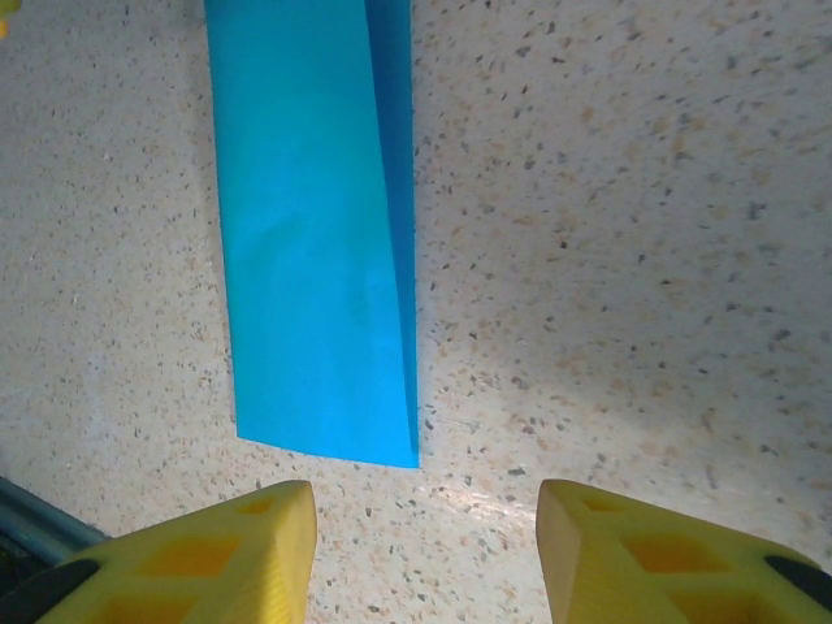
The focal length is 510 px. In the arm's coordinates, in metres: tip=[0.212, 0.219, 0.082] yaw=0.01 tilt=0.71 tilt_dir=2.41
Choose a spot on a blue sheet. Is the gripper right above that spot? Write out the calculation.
Blue sheet: at (310, 74)
Going straight down, the gripper lands at: (553, 428)
Offset right in the picture ≈ -0.087 m
Offset up in the picture ≈ 0.126 m
Picture right, in the arm's axes = (cos(yaw), sin(yaw)) = (cos(0.01), sin(0.01)) = (1.000, 0.010)
Picture up, in the arm's axes = (-sin(yaw), cos(yaw)) = (-0.010, 1.000)
Move = offset right × picture right + offset up × picture up = -0.087 × (1.000, 0.010) + 0.126 × (-0.010, 1.000) = (-0.088, 0.125) m
New position = tip + move = (0.212, 0.219) + (-0.088, 0.125) = (0.124, 0.344) m
Distance to move = √((-0.088)² + 0.125²) = 0.153 m
Lined up (within 0.02 m)? 0.153 ≥ 0.02, so no
